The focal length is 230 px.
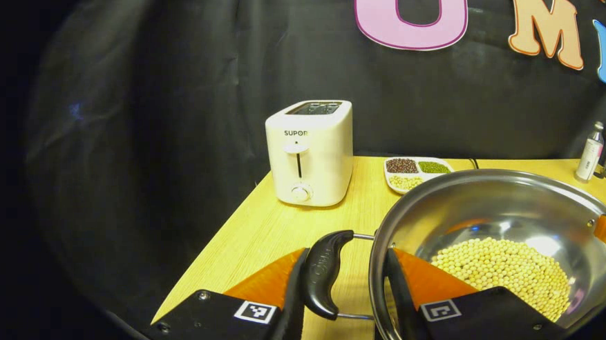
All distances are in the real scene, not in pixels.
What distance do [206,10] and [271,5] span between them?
173 millimetres

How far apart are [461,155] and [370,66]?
1.204 ft

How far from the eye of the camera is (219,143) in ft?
1.721

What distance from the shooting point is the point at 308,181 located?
32.7 centimetres

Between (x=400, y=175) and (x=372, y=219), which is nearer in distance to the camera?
(x=372, y=219)

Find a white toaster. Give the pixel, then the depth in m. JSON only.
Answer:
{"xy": [311, 161], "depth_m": 0.309}

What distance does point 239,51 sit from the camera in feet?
1.546

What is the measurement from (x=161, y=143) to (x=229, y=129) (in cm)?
18.6

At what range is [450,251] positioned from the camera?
0.174m

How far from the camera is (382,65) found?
0.437 m

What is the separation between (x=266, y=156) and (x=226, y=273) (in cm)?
39.6

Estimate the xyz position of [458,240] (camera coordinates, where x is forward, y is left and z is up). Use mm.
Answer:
(182, -159, -92)

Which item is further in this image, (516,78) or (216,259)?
(516,78)

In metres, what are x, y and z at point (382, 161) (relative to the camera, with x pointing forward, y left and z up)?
(0.507, -0.191, 0.023)

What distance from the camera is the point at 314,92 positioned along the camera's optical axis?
0.524 meters

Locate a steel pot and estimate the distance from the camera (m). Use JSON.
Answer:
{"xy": [500, 209], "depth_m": 0.173}

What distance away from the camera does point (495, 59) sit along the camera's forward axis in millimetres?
307

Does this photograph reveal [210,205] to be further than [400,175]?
Yes

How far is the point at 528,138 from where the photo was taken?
1.209 ft
